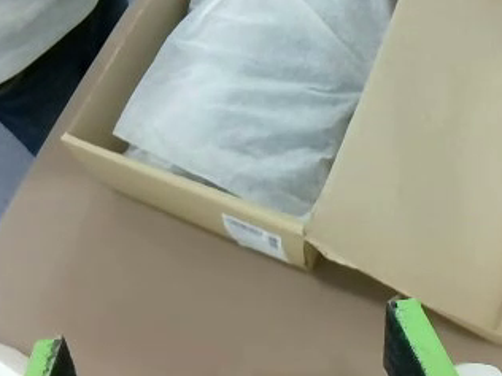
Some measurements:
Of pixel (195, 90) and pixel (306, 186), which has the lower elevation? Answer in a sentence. The one that's lower is pixel (306, 186).
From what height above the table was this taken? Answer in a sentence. The camera is 50.7cm above the table.
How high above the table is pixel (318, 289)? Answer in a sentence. Pixel (318, 289) is 0.0cm above the table.
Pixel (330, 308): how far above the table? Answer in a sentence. Measured up from the table, pixel (330, 308) is at 0.0cm.
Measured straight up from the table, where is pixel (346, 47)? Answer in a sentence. Pixel (346, 47) is 8.5cm above the table.
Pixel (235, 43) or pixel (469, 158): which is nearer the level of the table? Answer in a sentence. The one that's lower is pixel (469, 158).
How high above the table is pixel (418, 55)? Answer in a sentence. Relative to the table, the height of pixel (418, 55) is 10.5cm.
